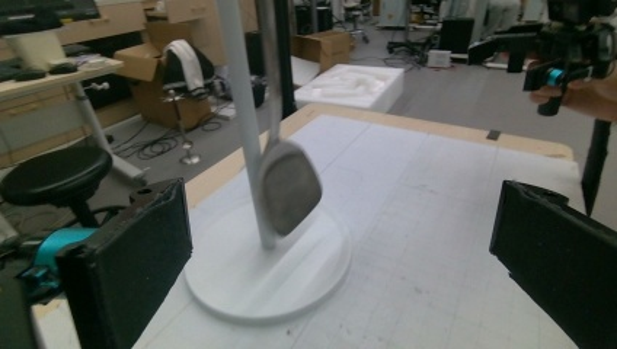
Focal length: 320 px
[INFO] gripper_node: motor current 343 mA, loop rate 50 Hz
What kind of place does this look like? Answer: A cluttered lab or workshop
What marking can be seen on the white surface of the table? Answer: It has a faint grid of thin lines.
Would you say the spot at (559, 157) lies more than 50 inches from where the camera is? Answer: no
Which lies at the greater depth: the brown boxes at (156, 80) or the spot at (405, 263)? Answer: the brown boxes at (156, 80)
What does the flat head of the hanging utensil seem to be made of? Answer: It seems to be made of grey metal.
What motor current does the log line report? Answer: 343 mA
